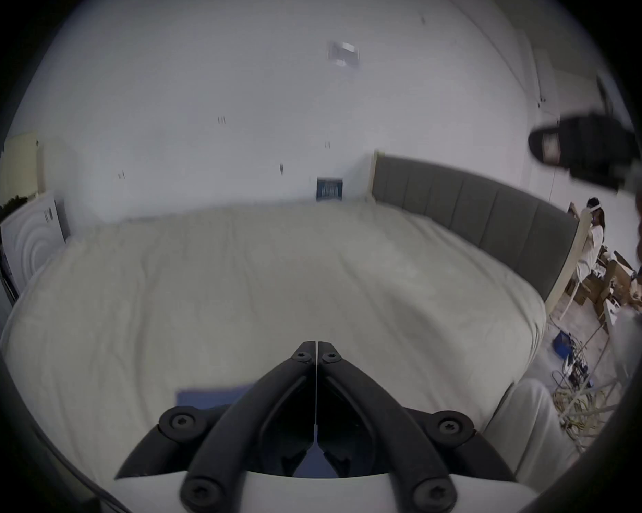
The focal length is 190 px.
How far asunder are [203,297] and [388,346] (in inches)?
14.32

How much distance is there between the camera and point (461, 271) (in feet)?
1.650

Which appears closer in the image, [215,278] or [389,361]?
[389,361]

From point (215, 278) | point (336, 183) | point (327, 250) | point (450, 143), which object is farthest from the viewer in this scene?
point (450, 143)

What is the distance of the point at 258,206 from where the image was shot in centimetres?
94.8

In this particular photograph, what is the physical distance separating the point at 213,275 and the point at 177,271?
10.6cm

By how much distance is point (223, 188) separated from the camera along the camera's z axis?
3.162ft

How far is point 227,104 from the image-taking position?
2.448 ft

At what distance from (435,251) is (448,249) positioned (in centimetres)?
6.9

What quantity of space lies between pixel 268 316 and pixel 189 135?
1047mm

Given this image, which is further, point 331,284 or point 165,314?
point 331,284

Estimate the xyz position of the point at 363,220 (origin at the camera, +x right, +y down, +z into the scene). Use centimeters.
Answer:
(17.8, -15.0, 79.5)

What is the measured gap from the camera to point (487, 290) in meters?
0.422

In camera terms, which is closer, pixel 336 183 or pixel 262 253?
pixel 262 253

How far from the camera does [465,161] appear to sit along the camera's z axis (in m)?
1.528

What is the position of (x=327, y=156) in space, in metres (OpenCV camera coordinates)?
(0.043, -0.614, 1.101)

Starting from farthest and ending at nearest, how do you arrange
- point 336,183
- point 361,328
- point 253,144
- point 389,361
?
point 336,183, point 253,144, point 361,328, point 389,361

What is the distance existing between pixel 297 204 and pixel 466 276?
2.701 ft

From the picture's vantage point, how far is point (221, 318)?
0.310 meters

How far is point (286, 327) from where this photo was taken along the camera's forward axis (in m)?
0.317

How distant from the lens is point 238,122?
2.690 feet

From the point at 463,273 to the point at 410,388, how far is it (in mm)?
428

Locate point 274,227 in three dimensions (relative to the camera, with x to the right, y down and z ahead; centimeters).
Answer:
(-16.6, -10.2, 67.5)
